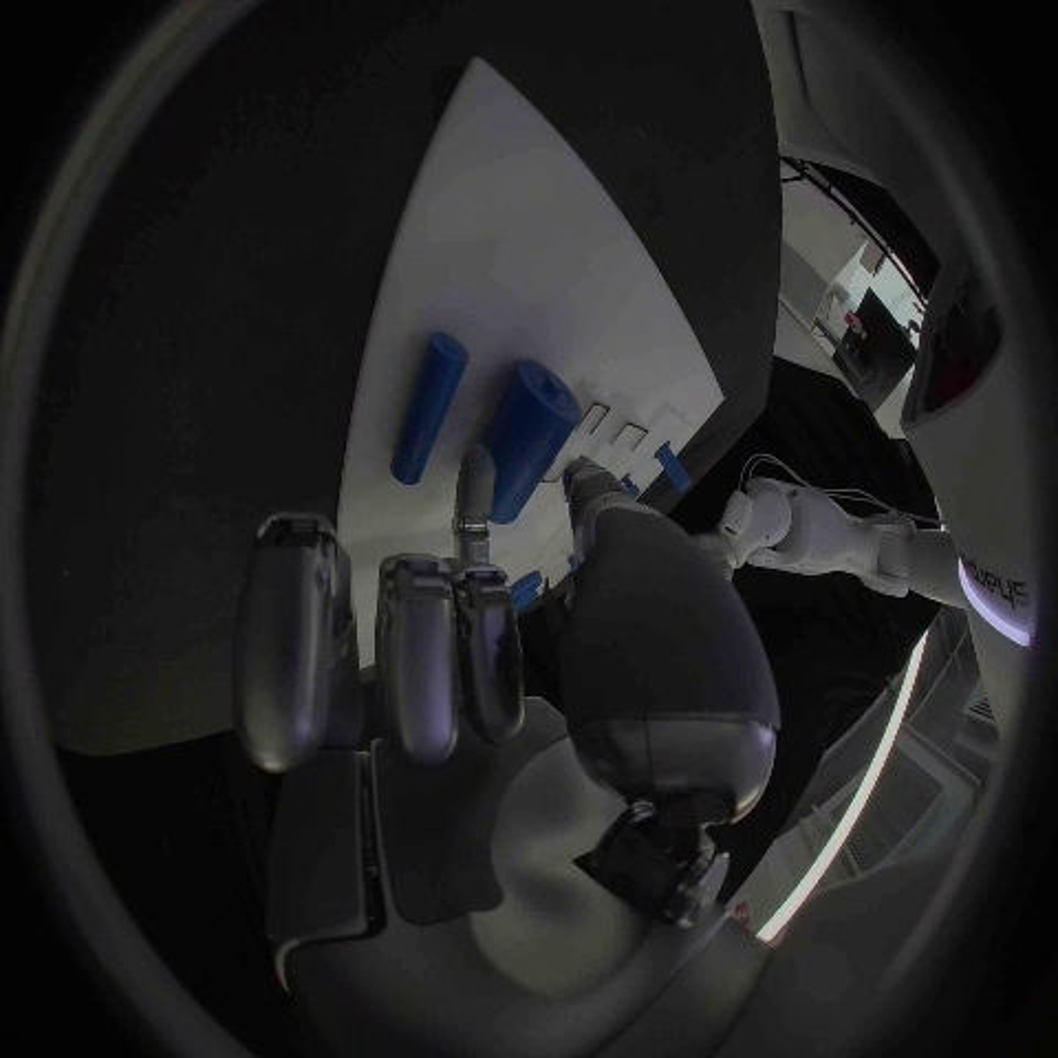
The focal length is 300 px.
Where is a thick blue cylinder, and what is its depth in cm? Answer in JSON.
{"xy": [530, 437], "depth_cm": 11.5}
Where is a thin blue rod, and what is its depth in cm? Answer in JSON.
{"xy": [430, 402], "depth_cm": 9.3}
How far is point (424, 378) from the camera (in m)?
0.090
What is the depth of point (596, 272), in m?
0.105
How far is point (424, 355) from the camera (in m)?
0.090
